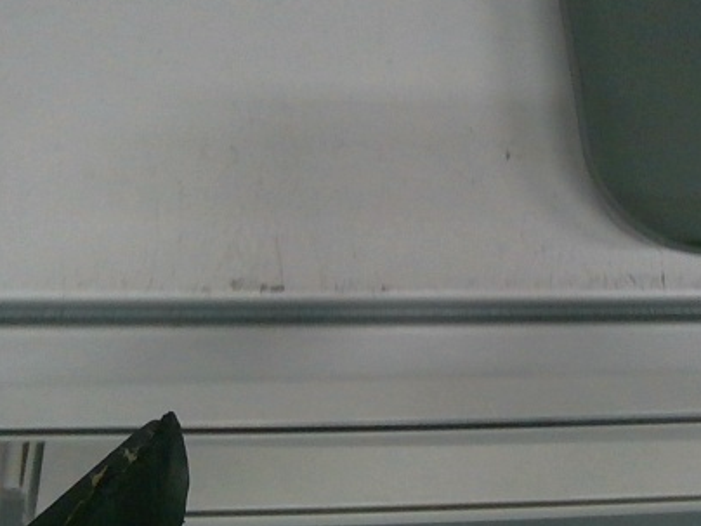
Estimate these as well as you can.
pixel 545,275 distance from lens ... 192 millimeters
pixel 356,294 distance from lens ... 191 millimeters
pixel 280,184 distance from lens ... 203 millimeters
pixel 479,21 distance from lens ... 218 millimeters
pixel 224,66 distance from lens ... 212 millimeters
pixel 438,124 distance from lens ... 208 millimeters
